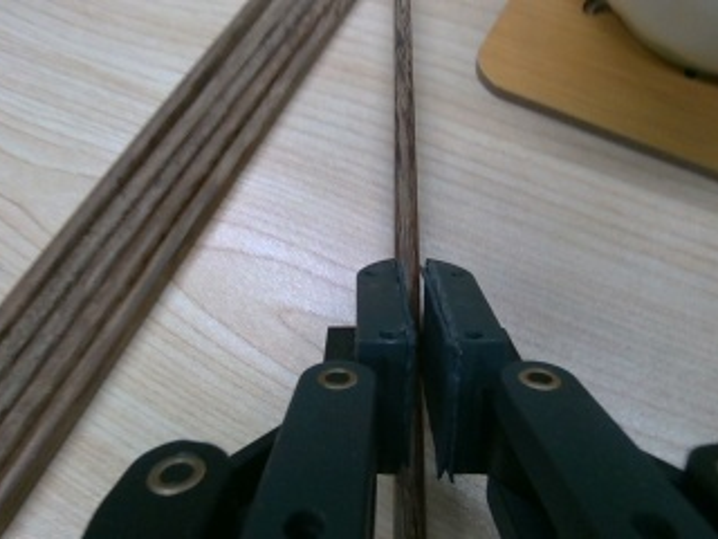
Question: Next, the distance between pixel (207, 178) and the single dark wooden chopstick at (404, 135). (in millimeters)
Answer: 57 mm

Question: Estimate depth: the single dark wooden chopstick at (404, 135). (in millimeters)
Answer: I'd say 138 mm.

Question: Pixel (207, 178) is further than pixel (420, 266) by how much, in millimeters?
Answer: My estimate is 30 mm.

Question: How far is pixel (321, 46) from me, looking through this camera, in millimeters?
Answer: 155 mm from the camera.

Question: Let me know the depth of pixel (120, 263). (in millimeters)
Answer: 129 mm or so.

